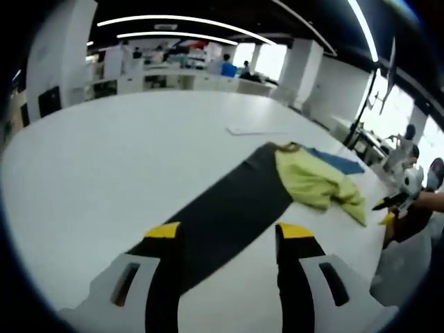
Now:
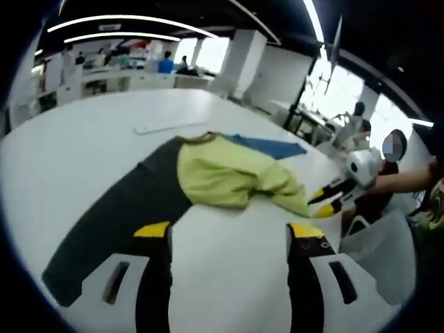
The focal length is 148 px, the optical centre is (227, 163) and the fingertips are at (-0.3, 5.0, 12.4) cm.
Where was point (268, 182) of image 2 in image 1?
[342, 191]
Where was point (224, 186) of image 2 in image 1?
[315, 190]
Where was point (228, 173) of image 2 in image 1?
[318, 180]
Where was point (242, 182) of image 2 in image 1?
[328, 188]
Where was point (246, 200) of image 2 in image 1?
[329, 204]
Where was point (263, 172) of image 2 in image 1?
[341, 183]
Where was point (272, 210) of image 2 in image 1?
[343, 215]
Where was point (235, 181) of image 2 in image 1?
[323, 187]
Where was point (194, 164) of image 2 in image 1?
[291, 168]
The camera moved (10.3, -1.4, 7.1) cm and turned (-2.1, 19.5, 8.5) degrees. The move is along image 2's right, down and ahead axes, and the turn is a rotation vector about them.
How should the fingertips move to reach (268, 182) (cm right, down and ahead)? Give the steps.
Match in image 1: (342, 191)
Lens distortion: too large to triangulate
Depth by eye: about 29.0 cm
Right of the camera: about 8.2 cm
Down from the camera: about 3.8 cm
Offset = (right, down, depth) - fingertips = (8.2, 3.8, 29.0) - (-0.3, 5.0, 12.4) = (8.5, -1.2, 16.6) cm
Is that point where the fingertips would close? no
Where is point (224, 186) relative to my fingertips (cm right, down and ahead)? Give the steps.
Match in image 1: (315, 190)
Lens distortion: too large to triangulate
Depth by eye: about 25.7 cm
Right of the camera: about -0.6 cm
Down from the camera: about 4.2 cm
Offset = (right, down, depth) - fingertips = (-0.6, 4.2, 25.7) - (-0.3, 5.0, 12.4) = (-0.3, -0.8, 13.3) cm
Is that point where the fingertips would close? no
